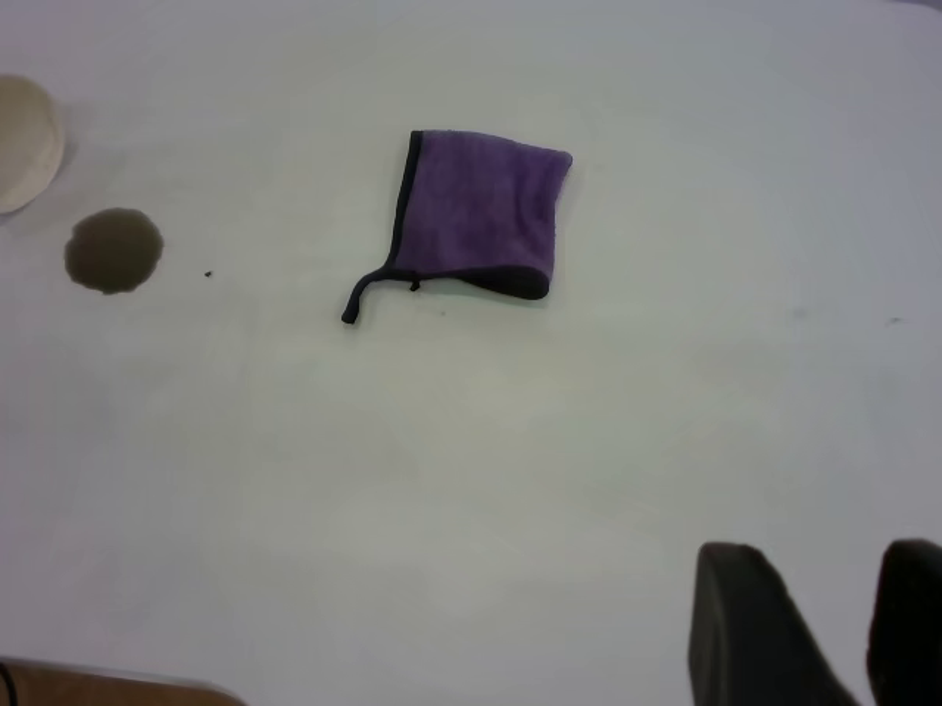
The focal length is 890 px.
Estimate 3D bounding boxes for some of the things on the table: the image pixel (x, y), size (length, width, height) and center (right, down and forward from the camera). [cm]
purple cloth: [477, 209], [14.4, 12.0, 2.1], [-0.5, -8.3, 57.7] cm

